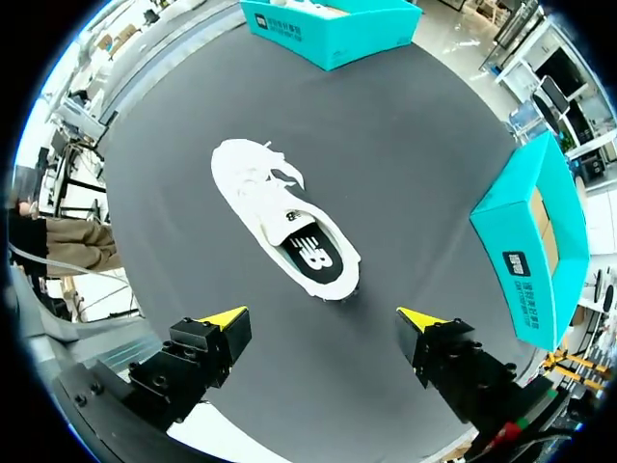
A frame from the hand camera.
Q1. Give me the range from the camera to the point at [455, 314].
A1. 29.0 centimeters

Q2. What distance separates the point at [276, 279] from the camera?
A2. 30.0 centimeters

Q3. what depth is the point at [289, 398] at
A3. 28.7 centimeters

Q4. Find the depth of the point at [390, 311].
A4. 29.3 centimeters

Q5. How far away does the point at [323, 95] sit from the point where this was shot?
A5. 31.6 centimeters

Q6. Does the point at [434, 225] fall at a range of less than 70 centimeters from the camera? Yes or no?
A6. Yes

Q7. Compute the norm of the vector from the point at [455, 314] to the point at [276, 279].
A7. 31.9 centimeters

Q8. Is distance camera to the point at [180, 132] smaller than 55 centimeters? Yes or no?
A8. Yes

